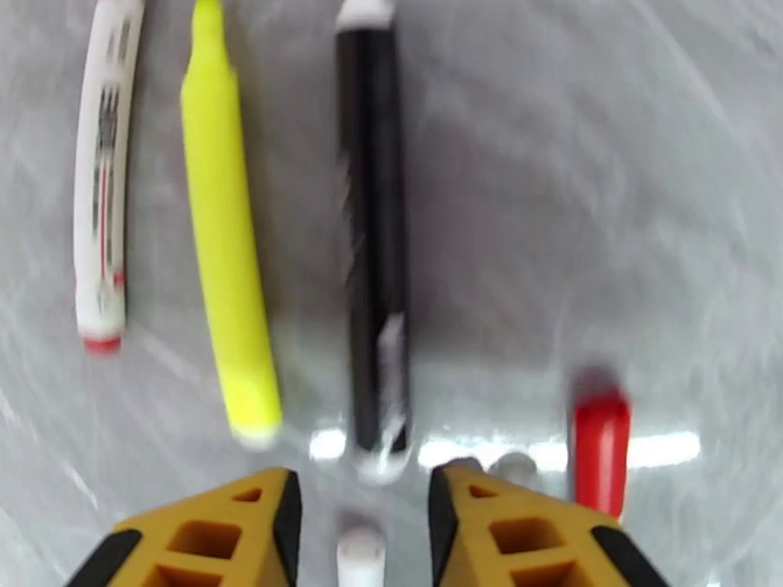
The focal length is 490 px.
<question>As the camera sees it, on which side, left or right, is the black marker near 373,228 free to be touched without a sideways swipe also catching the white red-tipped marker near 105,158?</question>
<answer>right</answer>
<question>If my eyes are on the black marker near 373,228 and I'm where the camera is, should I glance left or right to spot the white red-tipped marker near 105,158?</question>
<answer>left</answer>
